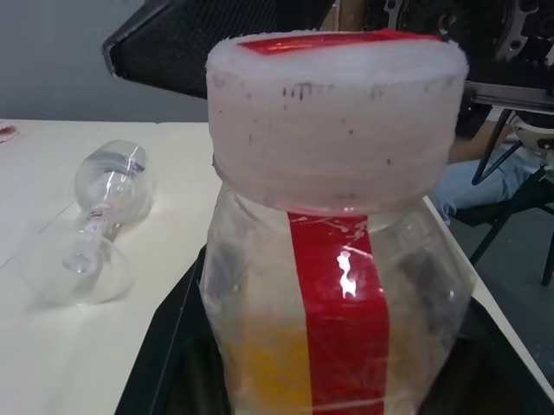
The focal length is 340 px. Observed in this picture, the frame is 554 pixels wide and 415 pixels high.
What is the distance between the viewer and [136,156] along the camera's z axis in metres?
0.340

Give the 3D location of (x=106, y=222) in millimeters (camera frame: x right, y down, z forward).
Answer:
(-138, 10, 275)

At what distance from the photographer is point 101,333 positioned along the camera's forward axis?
0.227 m

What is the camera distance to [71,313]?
240 millimetres

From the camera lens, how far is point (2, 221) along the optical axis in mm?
333

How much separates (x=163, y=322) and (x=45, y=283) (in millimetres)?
257

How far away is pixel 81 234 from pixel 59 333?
0.222 feet

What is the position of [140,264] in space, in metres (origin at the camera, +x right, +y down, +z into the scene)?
(-0.113, 0.046, 0.283)

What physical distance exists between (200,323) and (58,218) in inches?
13.65

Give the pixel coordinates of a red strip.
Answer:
(342, 321)

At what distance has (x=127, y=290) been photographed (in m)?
0.259

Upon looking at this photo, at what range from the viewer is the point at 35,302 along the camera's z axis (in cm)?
24.7

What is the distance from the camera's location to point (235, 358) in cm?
6.1

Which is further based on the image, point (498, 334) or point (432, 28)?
point (432, 28)

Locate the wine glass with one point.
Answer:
(105,208)

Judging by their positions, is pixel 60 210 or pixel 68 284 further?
pixel 60 210

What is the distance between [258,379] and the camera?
6.0cm

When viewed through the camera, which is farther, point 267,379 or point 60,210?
point 60,210

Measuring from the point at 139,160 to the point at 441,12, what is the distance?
0.303 m
